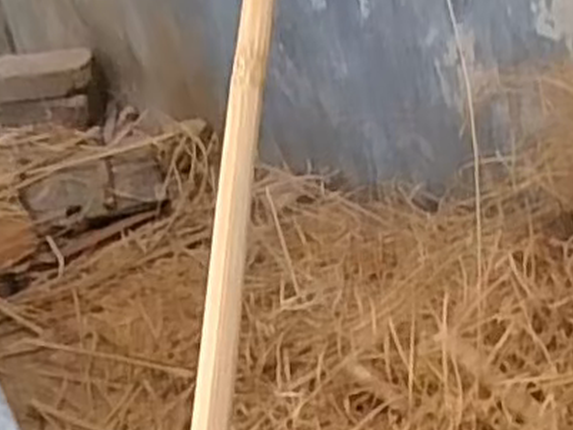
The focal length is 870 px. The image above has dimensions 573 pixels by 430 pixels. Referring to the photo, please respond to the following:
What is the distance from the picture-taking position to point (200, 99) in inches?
64.62

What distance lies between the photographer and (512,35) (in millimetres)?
1052

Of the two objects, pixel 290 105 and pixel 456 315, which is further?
pixel 290 105

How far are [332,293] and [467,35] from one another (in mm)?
375

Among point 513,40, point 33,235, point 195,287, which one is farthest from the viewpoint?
point 33,235

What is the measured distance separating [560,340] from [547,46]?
0.36 meters

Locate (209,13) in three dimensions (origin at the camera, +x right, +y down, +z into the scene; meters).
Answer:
(-0.132, -0.344, 1.498)

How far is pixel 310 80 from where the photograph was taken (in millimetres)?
1399

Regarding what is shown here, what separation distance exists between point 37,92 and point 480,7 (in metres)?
1.04

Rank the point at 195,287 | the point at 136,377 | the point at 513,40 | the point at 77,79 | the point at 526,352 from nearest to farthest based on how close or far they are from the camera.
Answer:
the point at 526,352
the point at 513,40
the point at 136,377
the point at 195,287
the point at 77,79

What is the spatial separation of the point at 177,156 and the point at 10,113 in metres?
0.43

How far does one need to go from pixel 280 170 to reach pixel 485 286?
634 mm

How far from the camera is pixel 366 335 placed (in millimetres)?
998

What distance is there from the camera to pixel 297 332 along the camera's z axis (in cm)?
110.5

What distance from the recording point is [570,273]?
2.928ft

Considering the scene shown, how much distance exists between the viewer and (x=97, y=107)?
182.8 cm

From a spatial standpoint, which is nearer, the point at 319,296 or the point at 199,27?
the point at 319,296

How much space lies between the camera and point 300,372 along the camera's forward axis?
3.378 feet

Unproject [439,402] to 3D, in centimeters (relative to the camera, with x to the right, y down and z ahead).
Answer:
(15.2, 18.6, 85.8)

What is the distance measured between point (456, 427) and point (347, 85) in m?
0.65

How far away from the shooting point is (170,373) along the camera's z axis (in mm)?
1198

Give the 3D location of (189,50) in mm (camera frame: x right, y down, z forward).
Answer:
(-177, -301, 1604)

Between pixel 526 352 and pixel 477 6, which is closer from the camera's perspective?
pixel 526 352
